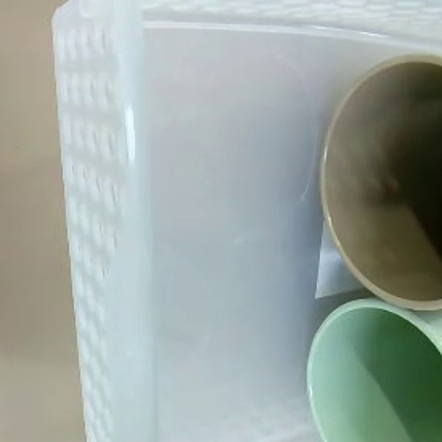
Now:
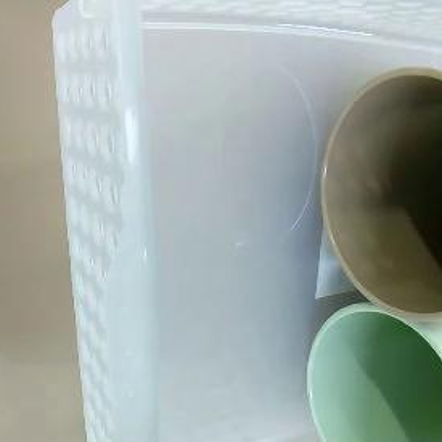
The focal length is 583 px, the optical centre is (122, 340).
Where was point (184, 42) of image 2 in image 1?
[184, 43]
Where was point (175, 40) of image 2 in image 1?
[176, 42]
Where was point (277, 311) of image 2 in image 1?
[277, 312]
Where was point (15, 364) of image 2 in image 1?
[15, 365]
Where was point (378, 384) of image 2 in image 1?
[378, 386]
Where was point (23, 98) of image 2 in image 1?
[23, 99]
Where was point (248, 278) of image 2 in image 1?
[248, 280]
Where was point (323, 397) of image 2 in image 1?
[324, 399]
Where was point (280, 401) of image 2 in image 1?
[280, 402]
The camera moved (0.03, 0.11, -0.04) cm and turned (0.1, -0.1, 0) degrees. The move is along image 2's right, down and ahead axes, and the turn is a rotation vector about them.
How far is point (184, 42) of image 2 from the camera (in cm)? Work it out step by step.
Match in image 1: (184, 43)
Lens distortion: too large to triangulate
Depth: about 17.5 cm
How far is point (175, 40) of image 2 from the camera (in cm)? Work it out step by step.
Match in image 1: (176, 42)
Lens distortion: too large to triangulate
Depth: about 17.4 cm
